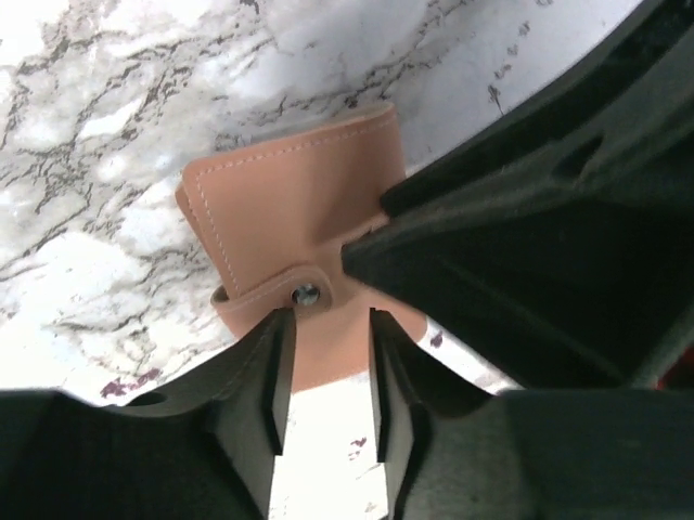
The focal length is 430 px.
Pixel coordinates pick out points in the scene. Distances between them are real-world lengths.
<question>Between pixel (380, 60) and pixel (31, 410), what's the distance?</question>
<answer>approx. 141 millimeters</answer>
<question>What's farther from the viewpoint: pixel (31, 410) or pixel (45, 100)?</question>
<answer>pixel (45, 100)</answer>
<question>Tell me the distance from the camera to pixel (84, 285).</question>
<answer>approx. 150 millimeters</answer>
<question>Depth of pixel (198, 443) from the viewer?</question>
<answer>approx. 54 millimeters</answer>
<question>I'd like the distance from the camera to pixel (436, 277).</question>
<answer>approx. 111 millimeters</answer>
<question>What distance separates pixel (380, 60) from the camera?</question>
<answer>approx. 143 millimeters</answer>
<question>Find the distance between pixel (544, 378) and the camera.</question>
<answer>approx. 103 millimeters</answer>
